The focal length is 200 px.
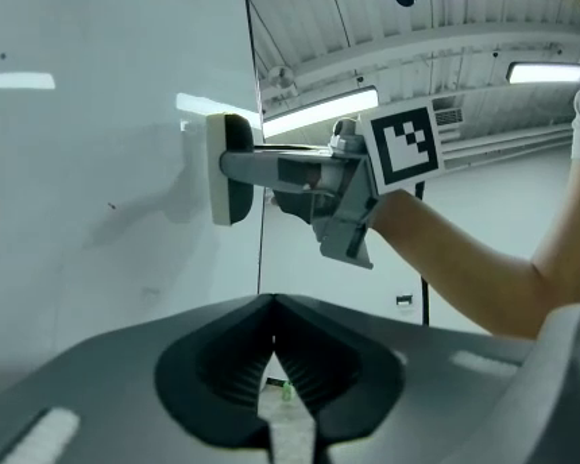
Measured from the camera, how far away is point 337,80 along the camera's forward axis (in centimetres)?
142.4

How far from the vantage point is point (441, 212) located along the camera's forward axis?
6.502 feet

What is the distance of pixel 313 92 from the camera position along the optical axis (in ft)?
5.07

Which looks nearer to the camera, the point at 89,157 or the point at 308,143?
the point at 89,157

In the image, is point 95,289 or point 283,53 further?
point 283,53

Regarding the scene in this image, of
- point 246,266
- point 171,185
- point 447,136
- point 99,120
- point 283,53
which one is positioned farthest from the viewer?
point 447,136

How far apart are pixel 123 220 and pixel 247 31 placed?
18.93 inches

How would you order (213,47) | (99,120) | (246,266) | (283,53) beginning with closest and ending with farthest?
1. (99,120)
2. (213,47)
3. (246,266)
4. (283,53)

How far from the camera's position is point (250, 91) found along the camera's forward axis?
403mm

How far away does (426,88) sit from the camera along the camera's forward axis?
141.7cm

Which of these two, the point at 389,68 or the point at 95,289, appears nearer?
the point at 95,289

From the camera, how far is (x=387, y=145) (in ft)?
0.46

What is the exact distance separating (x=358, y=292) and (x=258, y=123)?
2.04m

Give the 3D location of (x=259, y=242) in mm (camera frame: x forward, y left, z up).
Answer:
(693, 103, -36)

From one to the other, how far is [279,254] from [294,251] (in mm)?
199

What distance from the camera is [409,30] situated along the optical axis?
0.95 m

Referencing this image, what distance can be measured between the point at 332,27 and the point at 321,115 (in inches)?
26.60

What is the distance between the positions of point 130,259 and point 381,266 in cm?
229.9

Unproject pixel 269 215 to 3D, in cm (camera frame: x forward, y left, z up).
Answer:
(277.6, 28.6, 22.9)

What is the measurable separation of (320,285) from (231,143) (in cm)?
227.1

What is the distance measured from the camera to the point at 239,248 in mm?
403

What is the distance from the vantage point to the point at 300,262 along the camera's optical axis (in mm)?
2450

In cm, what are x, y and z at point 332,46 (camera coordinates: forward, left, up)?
(113.7, -34.8, 137.3)
